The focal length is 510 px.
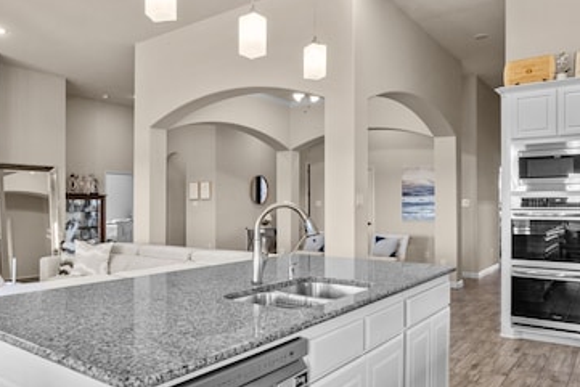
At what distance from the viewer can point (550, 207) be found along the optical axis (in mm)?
4744

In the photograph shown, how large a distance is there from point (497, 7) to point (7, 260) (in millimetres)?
7404

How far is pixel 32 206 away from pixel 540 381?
747 centimetres

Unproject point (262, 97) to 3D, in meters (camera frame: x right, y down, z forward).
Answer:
(-0.54, -1.73, 9.48)

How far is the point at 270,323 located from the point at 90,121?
903 cm

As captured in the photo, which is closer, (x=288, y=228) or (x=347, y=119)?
(x=347, y=119)

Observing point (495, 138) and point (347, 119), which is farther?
point (495, 138)

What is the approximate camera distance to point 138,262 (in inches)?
228

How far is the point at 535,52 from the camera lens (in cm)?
537

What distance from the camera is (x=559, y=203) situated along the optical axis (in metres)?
4.72

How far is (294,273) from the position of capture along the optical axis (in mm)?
2670

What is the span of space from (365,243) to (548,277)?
160cm

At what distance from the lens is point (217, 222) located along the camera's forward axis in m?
9.78

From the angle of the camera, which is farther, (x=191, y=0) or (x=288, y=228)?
(x=288, y=228)

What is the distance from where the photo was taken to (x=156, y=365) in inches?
43.7

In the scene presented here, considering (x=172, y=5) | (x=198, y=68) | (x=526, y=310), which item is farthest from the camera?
(x=198, y=68)

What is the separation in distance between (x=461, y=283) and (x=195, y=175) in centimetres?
526

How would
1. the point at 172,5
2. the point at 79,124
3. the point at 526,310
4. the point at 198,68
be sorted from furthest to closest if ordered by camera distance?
the point at 79,124 → the point at 198,68 → the point at 526,310 → the point at 172,5

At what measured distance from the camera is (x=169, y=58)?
20.9 ft

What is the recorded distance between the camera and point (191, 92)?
239 inches

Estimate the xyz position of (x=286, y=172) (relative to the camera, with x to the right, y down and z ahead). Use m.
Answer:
(-0.11, -0.39, 10.32)

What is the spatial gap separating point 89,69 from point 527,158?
6251 mm

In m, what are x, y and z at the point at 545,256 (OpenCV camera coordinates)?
(2.22, 0.57, 4.75)
